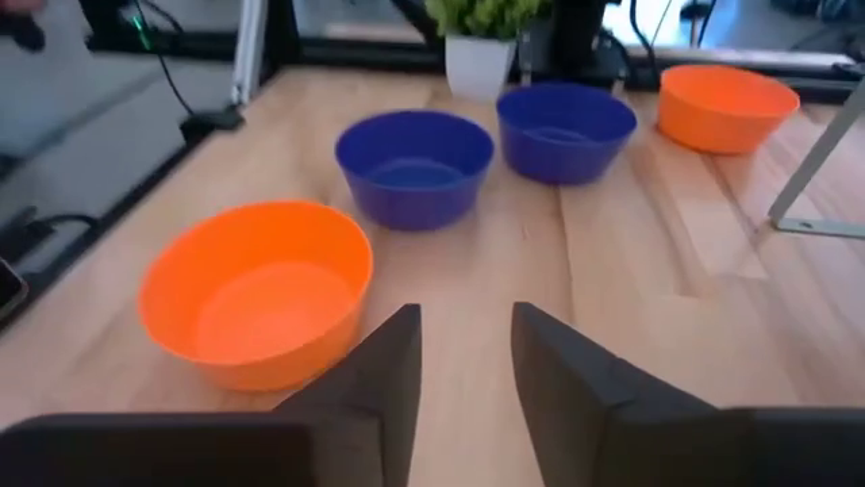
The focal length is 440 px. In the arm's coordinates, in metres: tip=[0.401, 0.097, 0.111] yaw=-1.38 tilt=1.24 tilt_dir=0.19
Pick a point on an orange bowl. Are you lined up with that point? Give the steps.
Orange bowl: pixel (258, 290)
Going straight down, the gripper lands: below the picture
Offset right in the picture ≈ -0.117 m
Offset up in the picture ≈ 0.122 m
Picture right, in the arm's axes = (cos(yaw), sin(yaw)) = (cos(-1.38), sin(-1.38)) = (0.190, -0.982)
Picture up, in the arm's axes = (-sin(yaw), cos(yaw)) = (0.982, 0.190)
Move = offset right · picture right + offset up · picture up = -0.117 · (0.190, -0.982) + 0.122 · (0.982, 0.190) = (0.098, 0.138) m
Goal = tip + move = (0.401, 0.097) + (0.098, 0.138) = (0.499, 0.235) m
Length of the move = √(0.098² + 0.138²) = 0.169 m
Lined up (within 0.02 m)? 0.169 ≥ 0.02, so no
